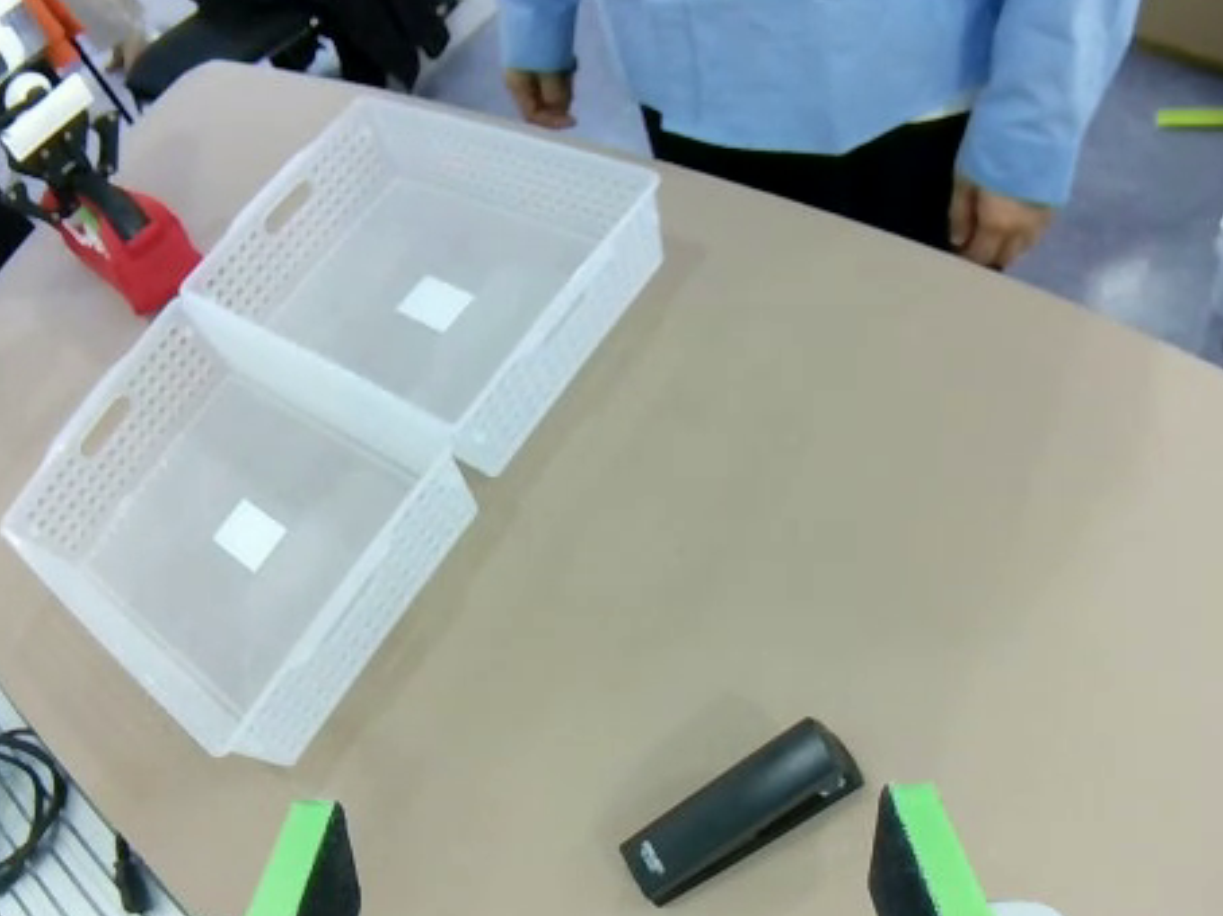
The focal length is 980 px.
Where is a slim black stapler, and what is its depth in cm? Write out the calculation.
Position in the image: (742, 809)
Edges: (633, 880), (844, 745)
Size in pixels = √((844 - 633)² + (880 - 745)²) = 250 px
Physical size ≈ 11.6 cm
Depth = focal length × physical size / size in pixels = 980 × 11.6 / 250 = 45.5 cm
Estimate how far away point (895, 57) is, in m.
0.594
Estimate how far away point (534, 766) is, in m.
0.512
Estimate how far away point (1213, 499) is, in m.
0.473
